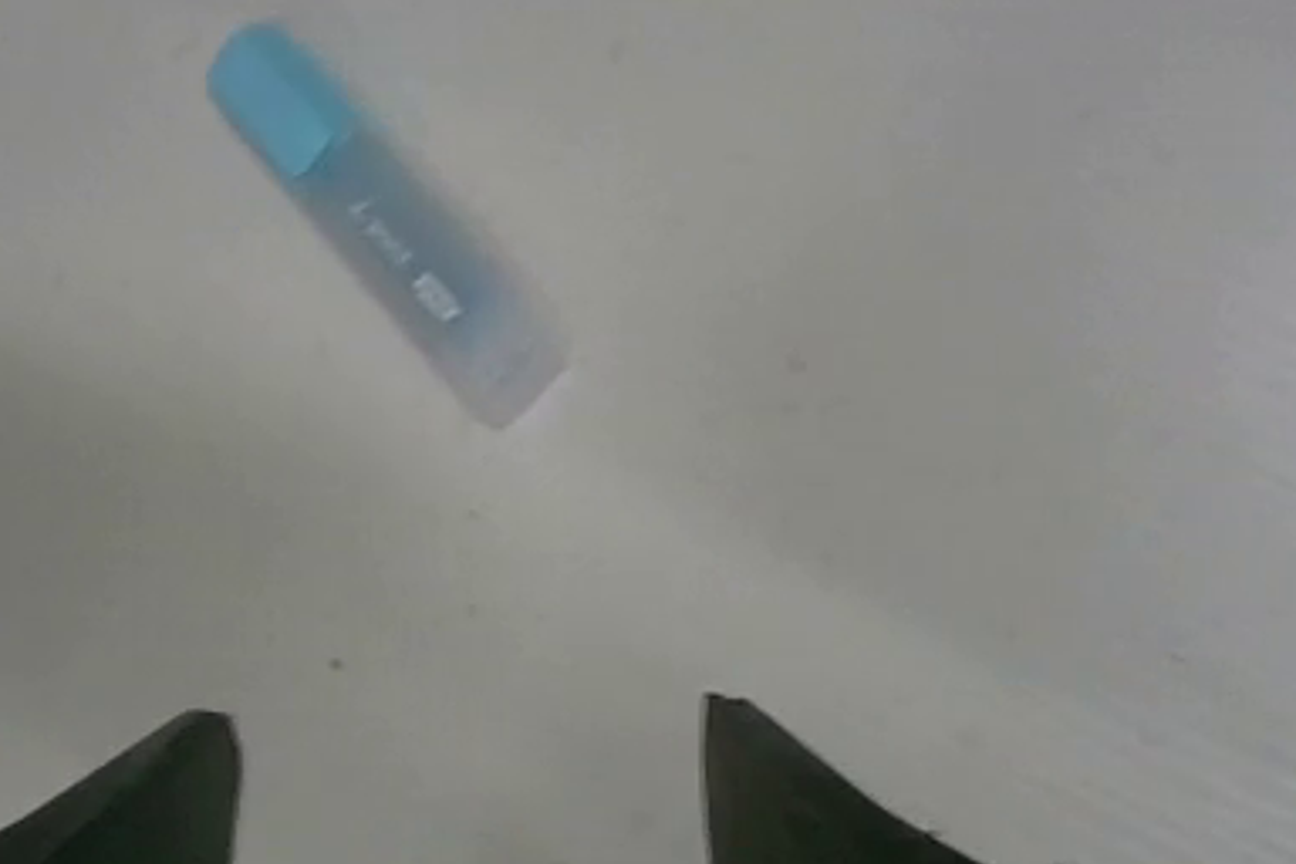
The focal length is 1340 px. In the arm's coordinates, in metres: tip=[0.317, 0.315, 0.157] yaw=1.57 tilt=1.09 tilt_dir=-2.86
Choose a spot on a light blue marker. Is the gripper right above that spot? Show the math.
Light blue marker: at (386, 268)
Where the gripper would land: (800, 738)
Error right in the image: about -0.092 m
Error up in the image: about 0.111 m
Image right, in the arm's axes = (cos(yaw), sin(yaw)) = (cos(1.57), sin(1.57)) = (0.001, 1.000)
Image up, in the arm's axes = (-sin(yaw), cos(yaw)) = (-1.000, 0.001)
Move = error right * image right + error up * image up = -0.092 * (0.001, 1.000) + 0.111 * (-1.000, 0.001) = (-0.111, -0.092) m
Goal = tip + move = (0.317, 0.315) + (-0.111, -0.092) = (0.206, 0.223) m
Distance to move = sqrt((-0.111)^2 + (-0.092)^2) = 0.144 m
Lined up (within 0.02 m)? 0.144 >= 0.02, so no
